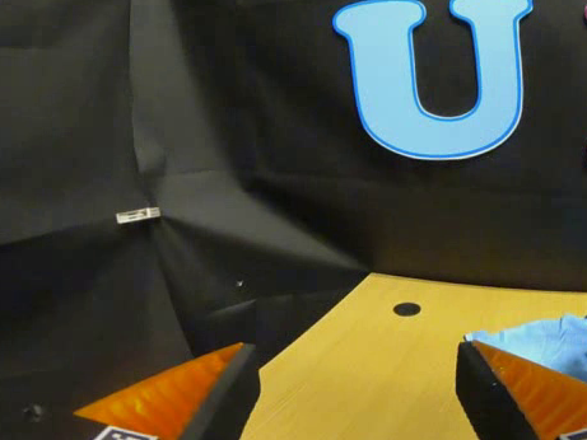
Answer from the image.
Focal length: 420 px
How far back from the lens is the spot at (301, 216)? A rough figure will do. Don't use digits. ninety centimetres
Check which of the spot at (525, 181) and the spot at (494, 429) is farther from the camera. the spot at (525, 181)
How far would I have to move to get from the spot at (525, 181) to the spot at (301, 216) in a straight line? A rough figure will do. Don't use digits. forty-eight centimetres
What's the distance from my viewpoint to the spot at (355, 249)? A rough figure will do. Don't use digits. ninety-one centimetres
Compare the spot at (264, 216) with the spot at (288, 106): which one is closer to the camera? the spot at (288, 106)
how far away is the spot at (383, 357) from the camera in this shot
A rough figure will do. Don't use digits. sixty-two centimetres
